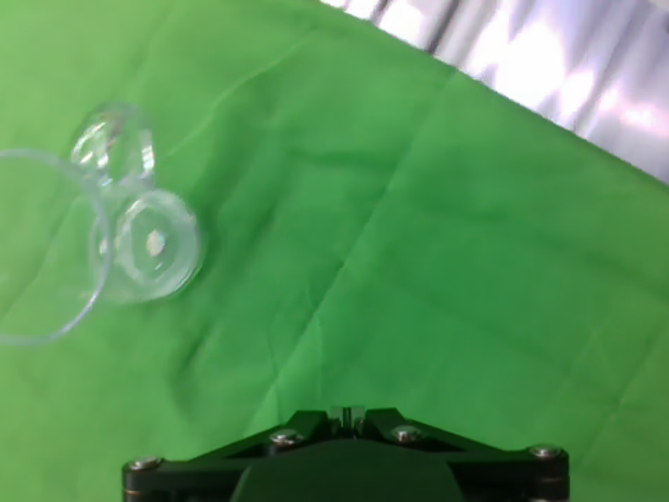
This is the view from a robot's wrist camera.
[request] When you look at this picture and think about how far things are from the camera, which would you say is nearer, the point at (88, 396) or the point at (510, 186)?
[reply] point at (510, 186)
[request] What is the distance between the camera and the point at (569, 409)? Measure in millimeters.
[reply] 377
[request] Give the depth of the point at (481, 258) relative to the camera. Measure in millimeters.
[reply] 383
[request] What's the 3D distance the point at (481, 258) to the point at (482, 215)? Measure in millimeters.
[reply] 27
